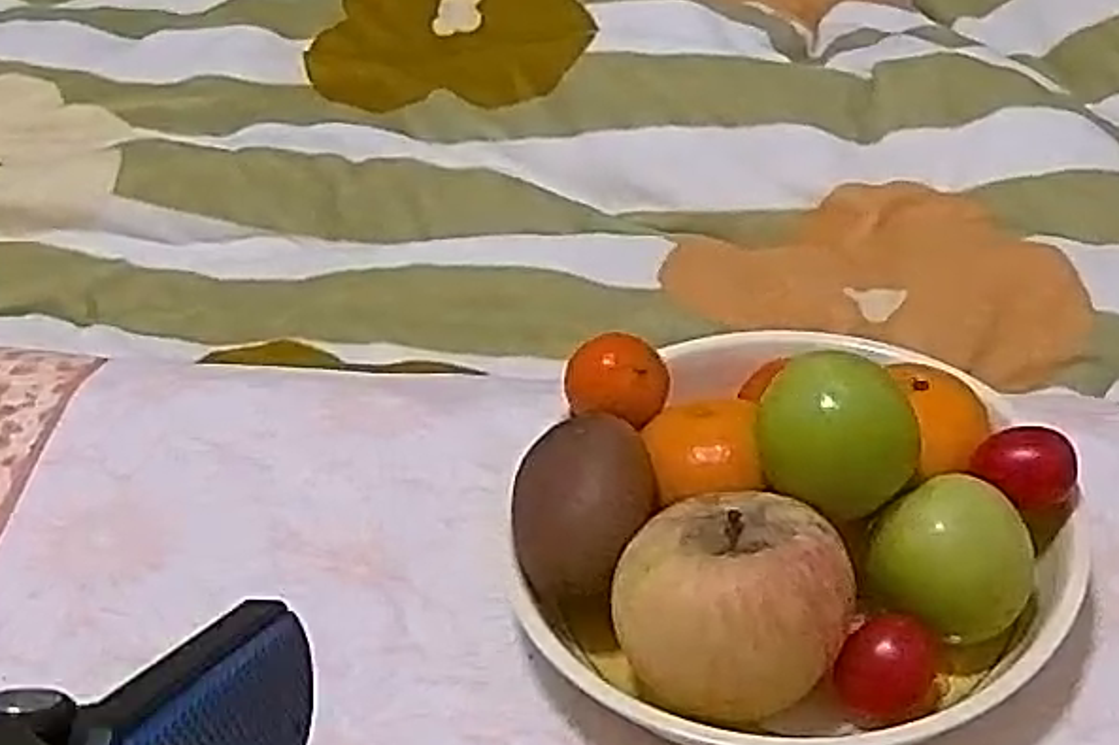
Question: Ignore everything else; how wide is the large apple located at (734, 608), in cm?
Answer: 7.3 centimeters.

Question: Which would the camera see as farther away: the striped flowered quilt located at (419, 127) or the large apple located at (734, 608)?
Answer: The striped flowered quilt.

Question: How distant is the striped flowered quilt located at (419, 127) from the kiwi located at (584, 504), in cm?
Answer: 68.7 centimeters.

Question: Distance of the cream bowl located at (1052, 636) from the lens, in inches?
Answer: 16.7 inches.

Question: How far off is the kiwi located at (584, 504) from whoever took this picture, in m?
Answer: 0.442 meters.

